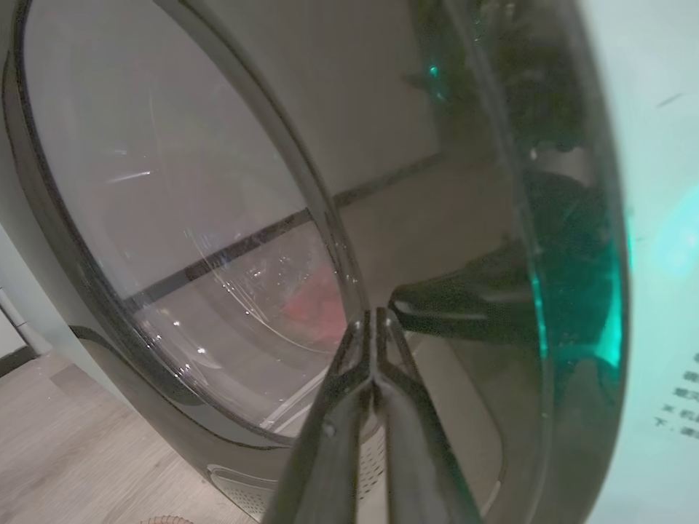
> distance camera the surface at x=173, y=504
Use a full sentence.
The surface at x=173, y=504 lies at roughly 598 millimetres from the camera.
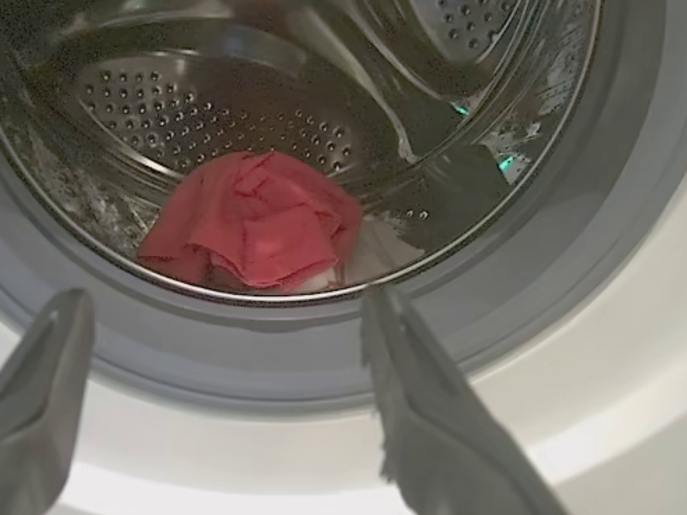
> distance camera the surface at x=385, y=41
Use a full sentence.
The surface at x=385, y=41 lies at roughly 620 millimetres from the camera.
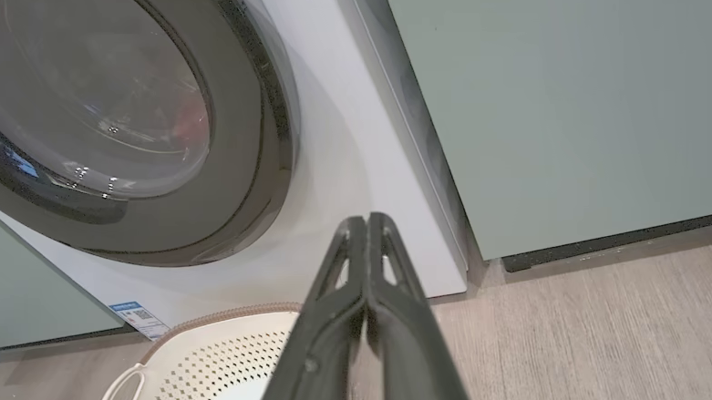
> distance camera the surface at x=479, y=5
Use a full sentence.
The surface at x=479, y=5 lies at roughly 375 millimetres from the camera.
